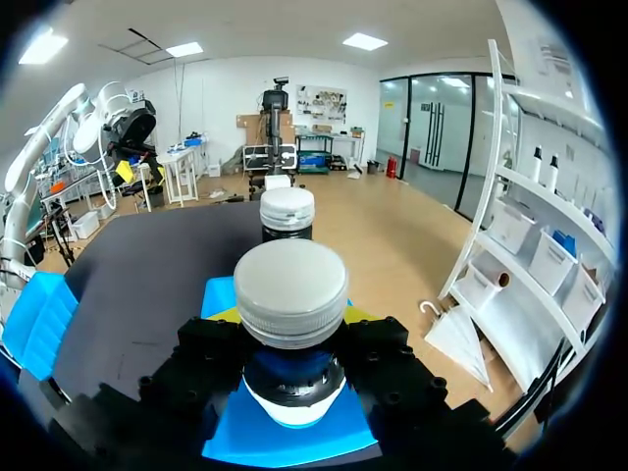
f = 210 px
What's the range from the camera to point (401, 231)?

208.7 centimeters.

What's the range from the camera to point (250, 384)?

8.3 centimeters.

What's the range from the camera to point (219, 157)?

369.0 centimeters.

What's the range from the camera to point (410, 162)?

352.7 centimeters.

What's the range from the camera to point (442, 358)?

80.6 centimeters.

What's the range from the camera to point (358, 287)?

139.9 centimeters.

